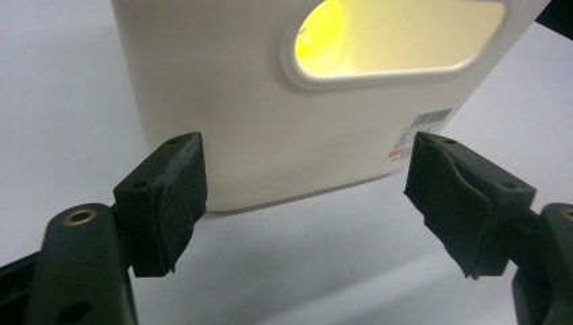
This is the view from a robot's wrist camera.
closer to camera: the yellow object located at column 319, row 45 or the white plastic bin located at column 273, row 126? the white plastic bin
